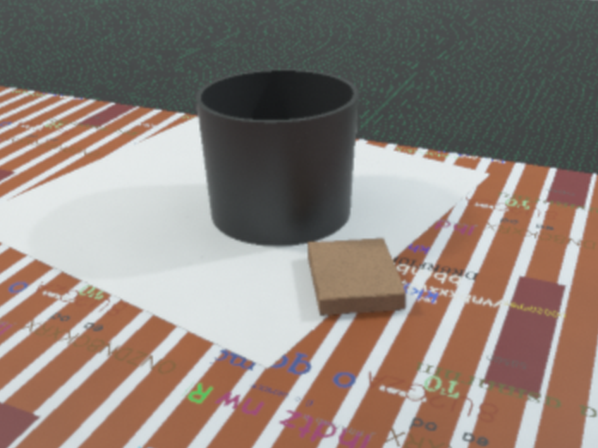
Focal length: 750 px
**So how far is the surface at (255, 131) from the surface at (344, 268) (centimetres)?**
about 10.6 cm

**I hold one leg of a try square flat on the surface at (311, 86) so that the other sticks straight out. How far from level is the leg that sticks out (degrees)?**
about 2°

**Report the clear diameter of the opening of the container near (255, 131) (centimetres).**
about 10.9 cm

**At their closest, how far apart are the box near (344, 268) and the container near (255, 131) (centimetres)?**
about 1.8 cm

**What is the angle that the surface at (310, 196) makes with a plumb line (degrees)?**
about 3°

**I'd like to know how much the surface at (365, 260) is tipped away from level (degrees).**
about 0°

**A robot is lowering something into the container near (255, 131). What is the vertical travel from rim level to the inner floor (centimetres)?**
about 8.7 cm

